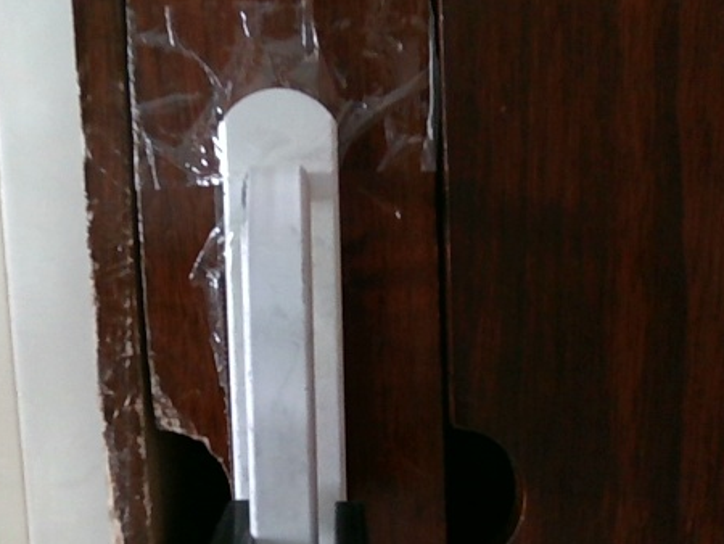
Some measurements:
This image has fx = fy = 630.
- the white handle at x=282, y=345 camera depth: 13.8 centimetres
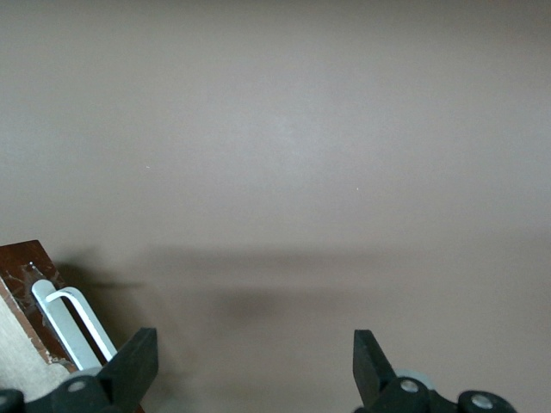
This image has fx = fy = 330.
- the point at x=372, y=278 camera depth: 52.8 centimetres
